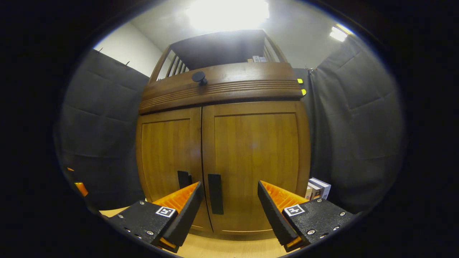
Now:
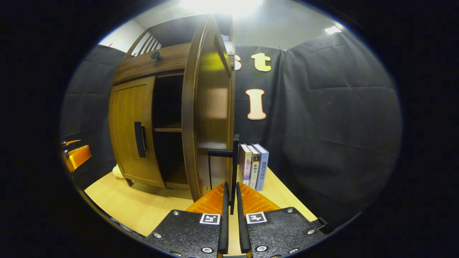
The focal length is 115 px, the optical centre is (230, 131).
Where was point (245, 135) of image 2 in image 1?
hidden
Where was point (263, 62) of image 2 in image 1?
hidden
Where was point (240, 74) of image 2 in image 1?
hidden
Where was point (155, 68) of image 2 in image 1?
[199, 96]
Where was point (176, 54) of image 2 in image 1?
[227, 78]
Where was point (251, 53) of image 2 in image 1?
hidden
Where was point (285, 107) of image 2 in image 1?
[329, 131]
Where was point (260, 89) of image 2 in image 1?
hidden
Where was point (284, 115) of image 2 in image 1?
[329, 141]
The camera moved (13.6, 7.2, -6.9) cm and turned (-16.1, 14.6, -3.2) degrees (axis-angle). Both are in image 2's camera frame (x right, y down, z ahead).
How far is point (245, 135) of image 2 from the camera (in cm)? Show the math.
In image 1: hidden, so can't triangulate
Depth ≈ 119.7 cm
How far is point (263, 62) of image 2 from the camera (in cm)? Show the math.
In image 1: hidden, so can't triangulate
Depth ≈ 109.3 cm
